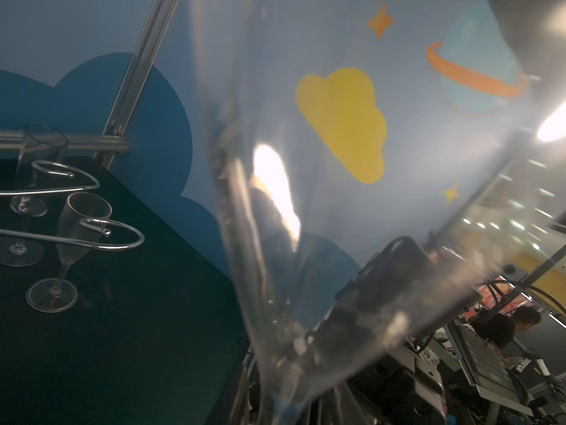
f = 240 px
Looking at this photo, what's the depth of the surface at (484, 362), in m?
0.606 m.
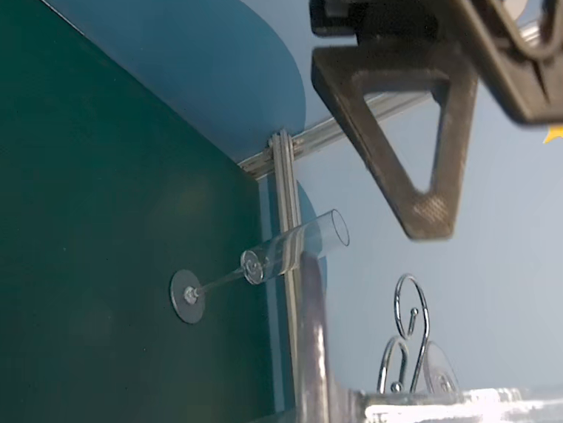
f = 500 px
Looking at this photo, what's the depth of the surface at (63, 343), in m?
0.523 m.
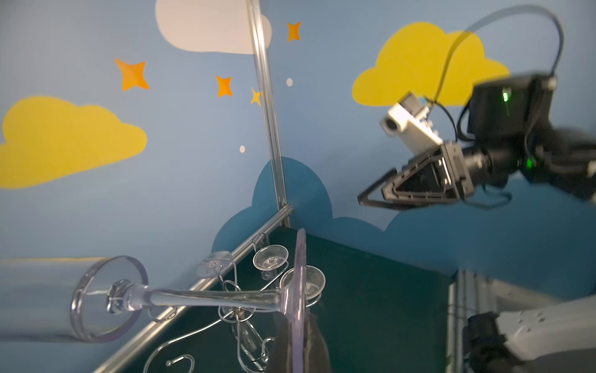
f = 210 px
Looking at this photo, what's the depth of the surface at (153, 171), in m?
0.527 m.
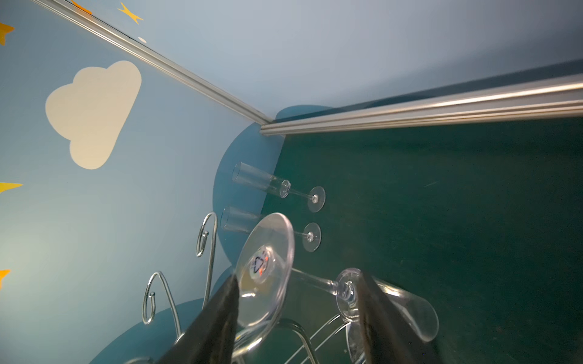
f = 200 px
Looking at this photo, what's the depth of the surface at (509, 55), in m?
0.249 m.
